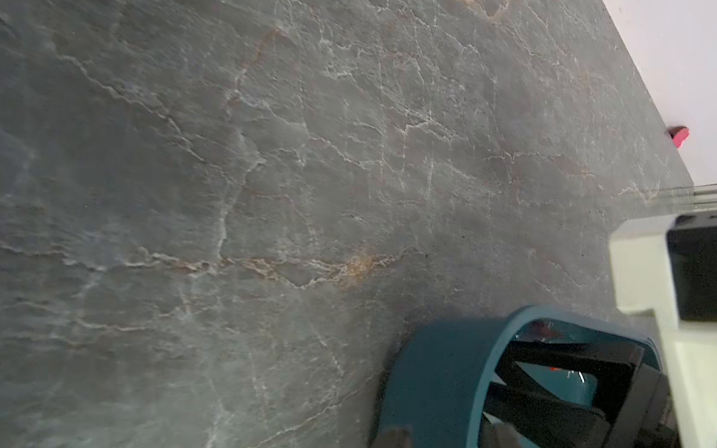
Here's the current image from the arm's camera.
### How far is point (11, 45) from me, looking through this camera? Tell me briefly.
Along the camera's viewing axis, point (11, 45) is 0.134 metres out.

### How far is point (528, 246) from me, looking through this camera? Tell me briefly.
Along the camera's viewing axis, point (528, 246) is 0.286 metres out.

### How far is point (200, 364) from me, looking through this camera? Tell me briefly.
Along the camera's viewing axis, point (200, 364) is 0.156 metres out.

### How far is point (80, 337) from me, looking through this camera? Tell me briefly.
Along the camera's viewing axis, point (80, 337) is 0.139 metres out.

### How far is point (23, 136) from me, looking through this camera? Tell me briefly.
Along the camera's viewing axis, point (23, 136) is 0.134 metres out.

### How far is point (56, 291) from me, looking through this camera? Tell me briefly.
Along the camera's viewing axis, point (56, 291) is 0.136 metres out.

